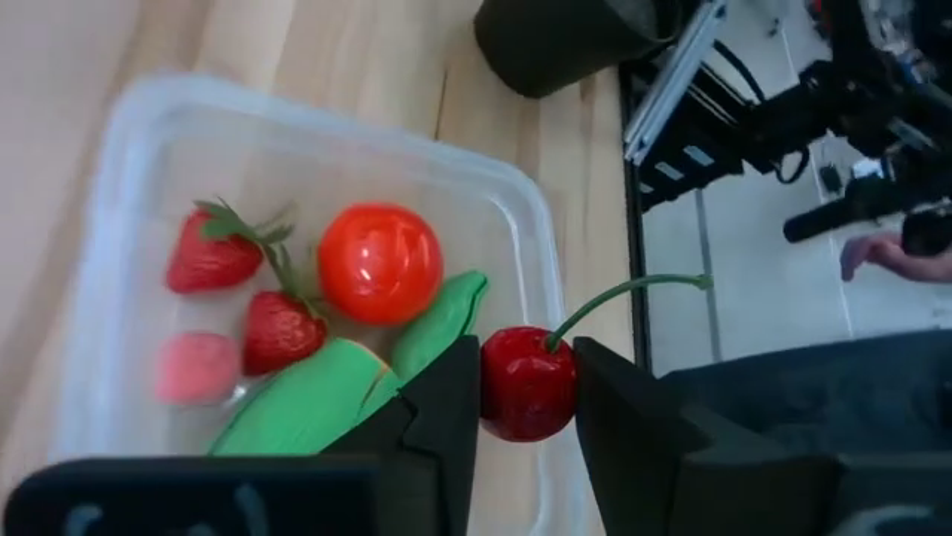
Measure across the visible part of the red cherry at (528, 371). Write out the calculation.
Physical size ≈ 2.4 cm
Edge pixels: (528, 326), (528, 441)
Size in pixels = 441 − 326 = 115 px
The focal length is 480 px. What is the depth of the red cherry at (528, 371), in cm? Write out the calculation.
Depth = focal length × physical size / size in pixels = 480 × 2.4 / 115 = 10.0 cm
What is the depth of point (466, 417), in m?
0.077
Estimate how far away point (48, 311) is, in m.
0.196
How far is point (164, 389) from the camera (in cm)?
19.9
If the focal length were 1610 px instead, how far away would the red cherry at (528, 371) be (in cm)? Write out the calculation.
Depth = focal length × physical size / size in pixels = 1610 × 2.4 / 115 = 33.6 cm
